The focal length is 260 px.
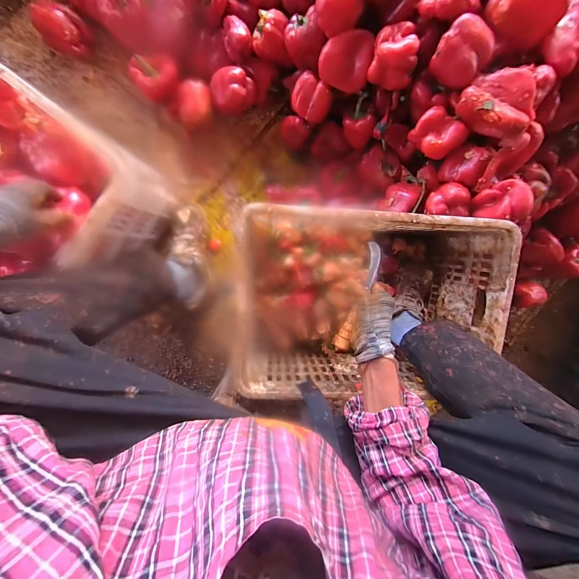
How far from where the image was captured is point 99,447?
24.3cm

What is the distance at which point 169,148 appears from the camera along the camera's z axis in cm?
61.6

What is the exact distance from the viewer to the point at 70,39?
552 mm

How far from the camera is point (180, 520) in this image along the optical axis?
0.185 m

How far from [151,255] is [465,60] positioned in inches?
25.51

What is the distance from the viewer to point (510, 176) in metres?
0.492

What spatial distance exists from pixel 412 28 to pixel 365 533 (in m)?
0.698

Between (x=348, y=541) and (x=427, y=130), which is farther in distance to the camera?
(x=427, y=130)

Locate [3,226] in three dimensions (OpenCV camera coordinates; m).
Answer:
(-0.336, -0.074, 0.311)

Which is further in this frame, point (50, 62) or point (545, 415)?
point (50, 62)

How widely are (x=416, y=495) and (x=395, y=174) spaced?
1.841 ft

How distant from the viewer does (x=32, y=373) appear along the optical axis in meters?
0.262

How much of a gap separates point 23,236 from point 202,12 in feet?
1.807

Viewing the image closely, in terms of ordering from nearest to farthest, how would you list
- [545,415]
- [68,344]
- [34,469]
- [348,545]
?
1. [34,469]
2. [348,545]
3. [68,344]
4. [545,415]

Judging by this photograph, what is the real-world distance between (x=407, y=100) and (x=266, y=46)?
305 mm

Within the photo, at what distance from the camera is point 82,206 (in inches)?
16.21

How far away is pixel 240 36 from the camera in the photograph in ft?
1.742

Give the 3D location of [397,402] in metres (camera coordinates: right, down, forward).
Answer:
(0.143, 0.149, 0.351)

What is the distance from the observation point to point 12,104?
424 mm

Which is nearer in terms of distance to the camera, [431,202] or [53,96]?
[431,202]

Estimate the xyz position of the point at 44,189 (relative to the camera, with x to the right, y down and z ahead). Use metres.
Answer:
(-0.343, -0.140, 0.372)

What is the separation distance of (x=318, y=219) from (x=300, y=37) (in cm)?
35.6

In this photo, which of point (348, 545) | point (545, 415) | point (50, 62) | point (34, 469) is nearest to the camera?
point (34, 469)
